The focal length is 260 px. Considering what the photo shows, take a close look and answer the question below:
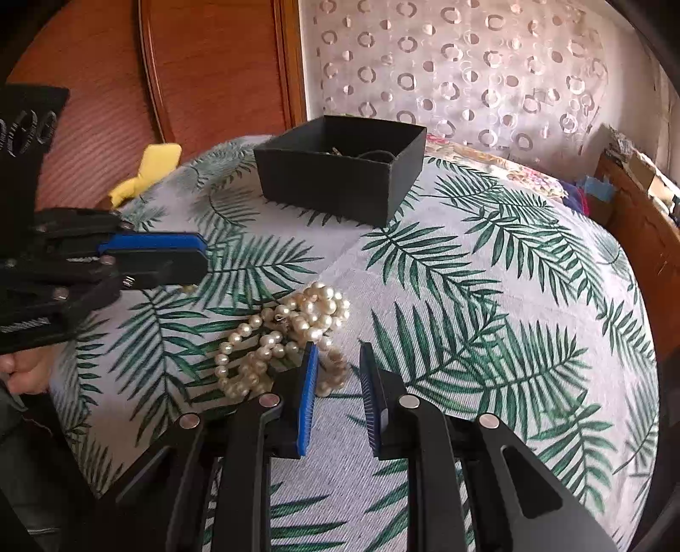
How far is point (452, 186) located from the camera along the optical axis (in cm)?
25.1

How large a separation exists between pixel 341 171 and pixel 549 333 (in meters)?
0.19

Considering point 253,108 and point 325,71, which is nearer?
point 253,108

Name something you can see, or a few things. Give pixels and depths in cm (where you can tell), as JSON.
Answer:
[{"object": "black open box", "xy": [340, 170], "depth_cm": 18.1}, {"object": "wooden headboard", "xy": [213, 64]}]

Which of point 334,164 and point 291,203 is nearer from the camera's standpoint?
point 334,164

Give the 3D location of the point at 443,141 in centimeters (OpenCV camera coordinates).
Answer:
(53.9, -74.5, 111.6)

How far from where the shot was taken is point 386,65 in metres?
1.42

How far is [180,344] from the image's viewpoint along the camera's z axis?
0.14 metres

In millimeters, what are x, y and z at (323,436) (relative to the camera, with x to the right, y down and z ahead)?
(-7, 70, 108)

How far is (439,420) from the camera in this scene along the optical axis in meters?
0.07

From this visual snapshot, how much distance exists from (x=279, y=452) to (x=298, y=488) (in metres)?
0.05

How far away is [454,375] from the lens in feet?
0.40

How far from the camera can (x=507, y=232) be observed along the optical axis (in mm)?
198

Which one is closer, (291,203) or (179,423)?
(179,423)

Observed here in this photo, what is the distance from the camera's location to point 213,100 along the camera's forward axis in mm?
753

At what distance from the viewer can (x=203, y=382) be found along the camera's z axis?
0.13 meters

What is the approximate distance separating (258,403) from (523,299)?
17.5 centimetres

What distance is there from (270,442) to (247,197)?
248 millimetres
